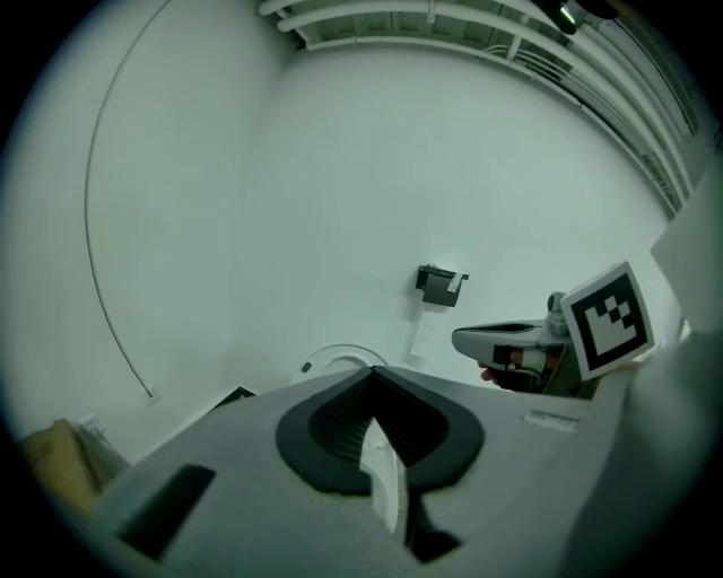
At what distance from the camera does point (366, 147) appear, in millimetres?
Approx. 641 millimetres
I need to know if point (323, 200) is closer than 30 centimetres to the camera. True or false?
False
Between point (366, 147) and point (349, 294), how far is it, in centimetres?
Approx. 67.5 centimetres
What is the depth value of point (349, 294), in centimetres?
Approx. 75.1 centimetres
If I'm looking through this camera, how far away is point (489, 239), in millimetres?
Approx. 617 millimetres
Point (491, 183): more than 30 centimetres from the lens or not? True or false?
True
